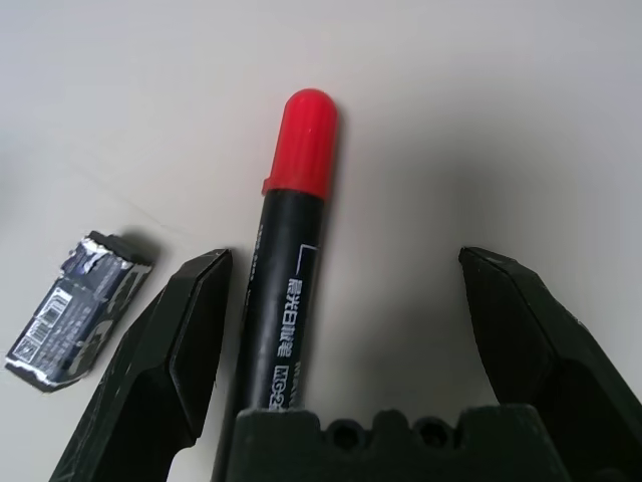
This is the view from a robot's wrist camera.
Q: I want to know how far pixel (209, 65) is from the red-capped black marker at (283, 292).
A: 3.0 inches
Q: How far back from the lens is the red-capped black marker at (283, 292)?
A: 4.2 inches
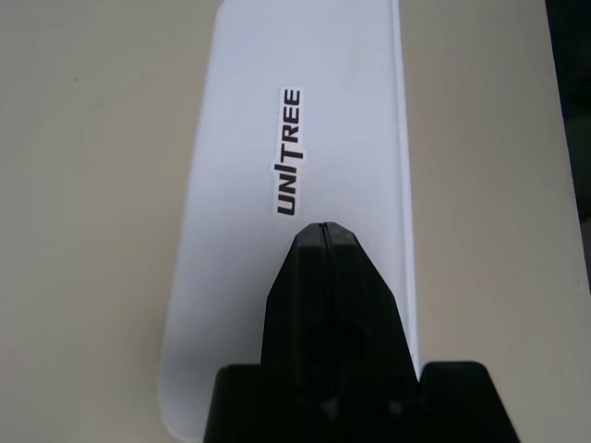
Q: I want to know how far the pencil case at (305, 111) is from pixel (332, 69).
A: 1.1 inches
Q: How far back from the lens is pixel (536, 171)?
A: 6.0 inches
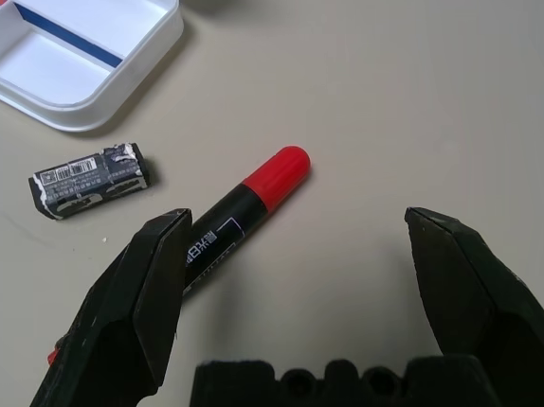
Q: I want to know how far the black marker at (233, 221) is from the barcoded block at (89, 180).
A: 2.3 inches
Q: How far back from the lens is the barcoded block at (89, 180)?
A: 5.8 inches
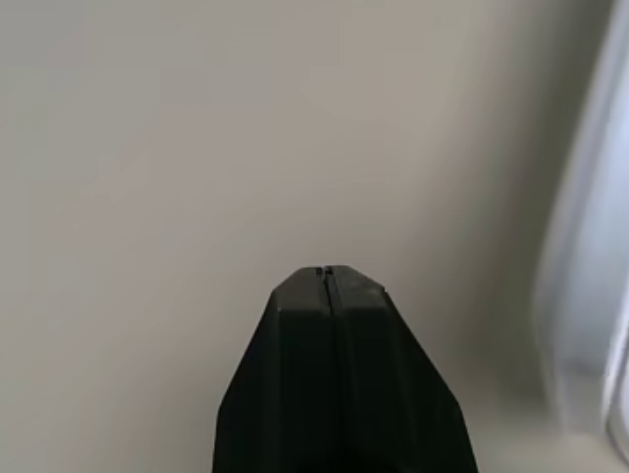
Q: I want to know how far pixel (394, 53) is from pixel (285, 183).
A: 2.1 inches
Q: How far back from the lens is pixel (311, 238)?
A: 7.7 inches
